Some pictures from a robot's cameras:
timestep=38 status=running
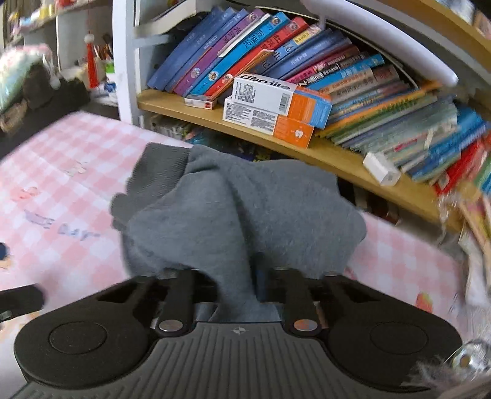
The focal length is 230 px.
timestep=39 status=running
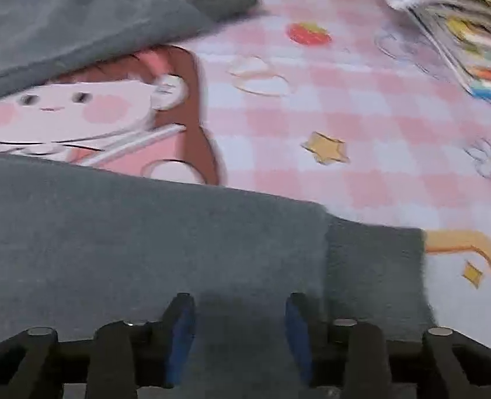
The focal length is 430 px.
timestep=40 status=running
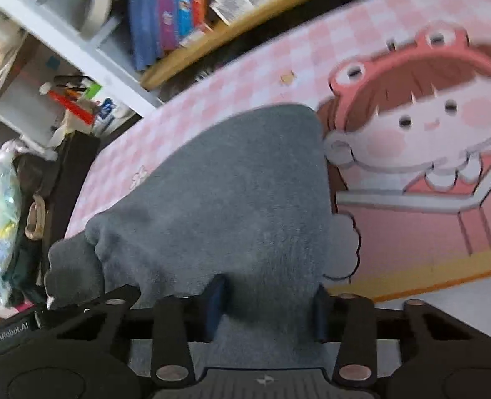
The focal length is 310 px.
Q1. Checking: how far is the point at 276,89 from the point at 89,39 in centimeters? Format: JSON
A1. {"value_cm": 34}

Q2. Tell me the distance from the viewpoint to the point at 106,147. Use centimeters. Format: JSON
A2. {"value_cm": 60}

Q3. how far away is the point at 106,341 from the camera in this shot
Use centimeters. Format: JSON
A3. {"value_cm": 6}

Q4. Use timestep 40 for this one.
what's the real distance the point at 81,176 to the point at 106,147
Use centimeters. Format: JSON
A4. {"value_cm": 8}

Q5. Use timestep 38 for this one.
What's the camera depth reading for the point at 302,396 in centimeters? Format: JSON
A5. {"value_cm": 3}

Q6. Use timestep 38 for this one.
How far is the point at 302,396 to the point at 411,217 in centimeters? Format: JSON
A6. {"value_cm": 46}

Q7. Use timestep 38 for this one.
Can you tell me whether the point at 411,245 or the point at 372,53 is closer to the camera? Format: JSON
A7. {"value": "point at 372,53"}

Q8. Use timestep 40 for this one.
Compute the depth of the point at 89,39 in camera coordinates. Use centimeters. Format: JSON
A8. {"value_cm": 42}

